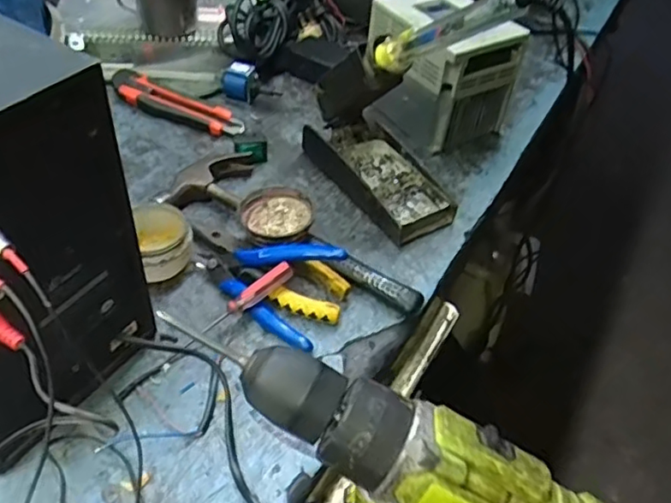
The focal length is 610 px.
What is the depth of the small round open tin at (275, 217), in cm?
51.5
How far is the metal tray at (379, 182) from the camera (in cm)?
58.4
